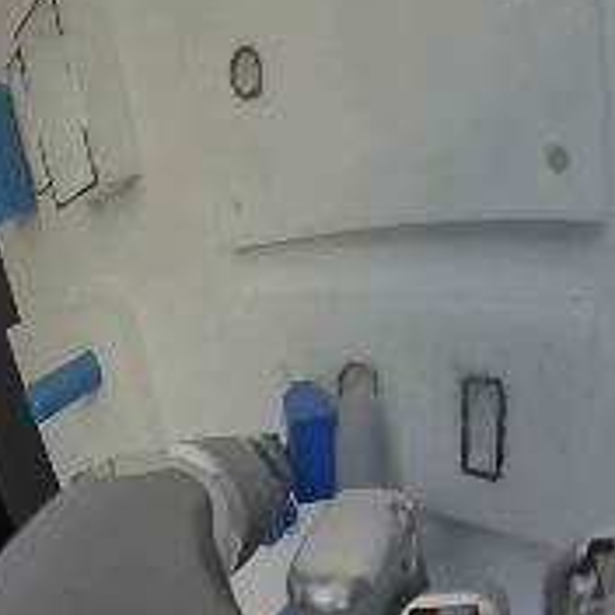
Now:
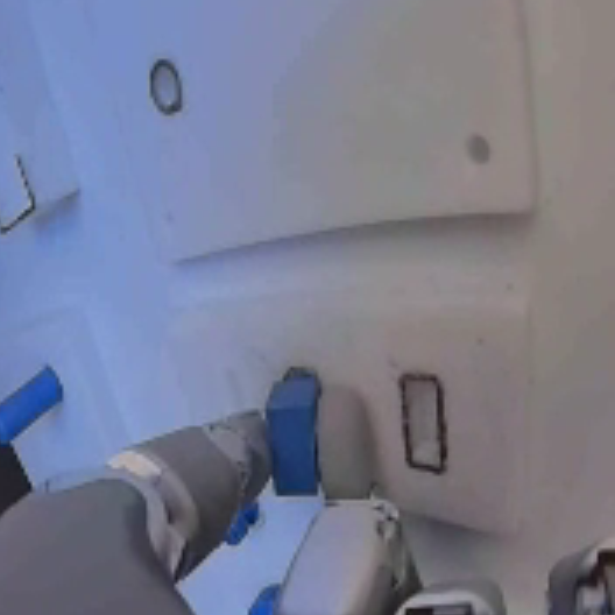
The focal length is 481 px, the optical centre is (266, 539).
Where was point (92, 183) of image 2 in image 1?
[156, 167]
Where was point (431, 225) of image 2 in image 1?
[503, 231]
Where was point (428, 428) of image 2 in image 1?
[486, 433]
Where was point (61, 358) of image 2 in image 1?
[103, 343]
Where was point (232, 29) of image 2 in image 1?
[320, 23]
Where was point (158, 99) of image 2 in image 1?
[237, 85]
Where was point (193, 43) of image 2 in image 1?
[279, 34]
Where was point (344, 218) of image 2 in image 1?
[419, 215]
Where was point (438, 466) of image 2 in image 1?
[494, 473]
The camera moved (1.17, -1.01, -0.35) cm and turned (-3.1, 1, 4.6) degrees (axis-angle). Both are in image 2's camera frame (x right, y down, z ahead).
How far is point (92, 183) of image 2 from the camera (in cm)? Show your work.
Match in image 1: (156, 167)
Lens distortion: too large to triangulate
Depth by eye ≈ 15.4 cm
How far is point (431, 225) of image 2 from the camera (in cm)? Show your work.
Match in image 1: (503, 231)
Lens distortion: too large to triangulate
Depth by eye ≈ 9.9 cm
